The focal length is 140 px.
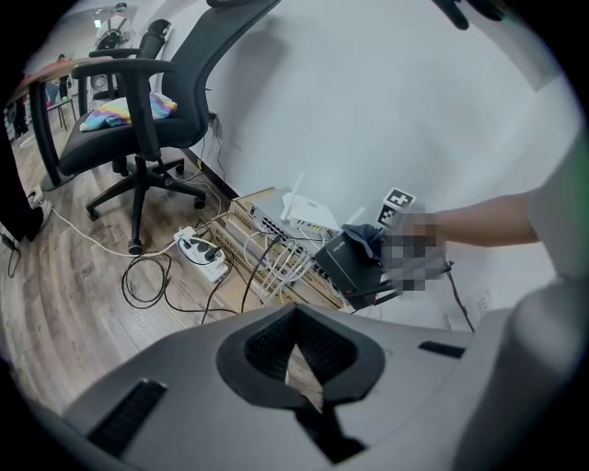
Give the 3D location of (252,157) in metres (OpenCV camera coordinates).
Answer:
(-0.197, -0.372, 0.603)

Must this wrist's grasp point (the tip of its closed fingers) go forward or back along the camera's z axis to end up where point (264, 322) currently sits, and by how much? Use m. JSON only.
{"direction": "back", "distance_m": 0.034}

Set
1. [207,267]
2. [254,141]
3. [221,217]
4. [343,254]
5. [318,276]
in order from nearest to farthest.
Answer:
[343,254]
[318,276]
[207,267]
[221,217]
[254,141]

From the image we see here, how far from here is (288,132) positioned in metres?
0.467

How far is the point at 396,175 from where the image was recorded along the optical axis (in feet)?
1.196

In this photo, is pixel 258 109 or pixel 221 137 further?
pixel 221 137

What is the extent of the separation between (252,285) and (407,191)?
24.39 inches

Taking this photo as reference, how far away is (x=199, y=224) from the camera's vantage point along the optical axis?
0.646 metres

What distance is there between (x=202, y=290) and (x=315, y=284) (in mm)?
434

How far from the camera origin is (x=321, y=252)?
31.0cm

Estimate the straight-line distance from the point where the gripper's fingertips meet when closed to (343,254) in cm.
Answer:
24.4

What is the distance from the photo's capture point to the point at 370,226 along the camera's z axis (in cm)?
41.2

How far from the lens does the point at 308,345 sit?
0.088 meters

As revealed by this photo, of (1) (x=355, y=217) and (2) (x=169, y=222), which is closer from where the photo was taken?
(1) (x=355, y=217)

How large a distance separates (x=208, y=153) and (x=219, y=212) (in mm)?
418

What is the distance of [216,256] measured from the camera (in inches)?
17.54

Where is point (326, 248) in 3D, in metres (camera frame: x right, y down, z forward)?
(0.073, 0.031, 0.306)

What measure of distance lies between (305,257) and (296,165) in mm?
375

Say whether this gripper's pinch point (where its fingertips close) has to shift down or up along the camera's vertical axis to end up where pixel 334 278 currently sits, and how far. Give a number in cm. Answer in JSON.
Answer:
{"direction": "down", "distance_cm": 4.2}

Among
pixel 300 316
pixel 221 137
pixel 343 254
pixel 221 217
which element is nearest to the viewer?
pixel 300 316

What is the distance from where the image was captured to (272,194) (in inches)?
16.90

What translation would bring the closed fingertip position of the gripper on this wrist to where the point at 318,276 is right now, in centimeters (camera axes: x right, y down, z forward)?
(6.1, 6.1, 26.2)

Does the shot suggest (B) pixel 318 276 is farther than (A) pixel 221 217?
No

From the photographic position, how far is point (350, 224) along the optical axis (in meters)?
0.415

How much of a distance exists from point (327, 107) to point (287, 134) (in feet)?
0.590

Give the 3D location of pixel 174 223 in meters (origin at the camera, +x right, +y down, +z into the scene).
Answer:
(-0.604, -0.061, 0.578)

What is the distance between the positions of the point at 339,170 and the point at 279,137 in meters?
0.278
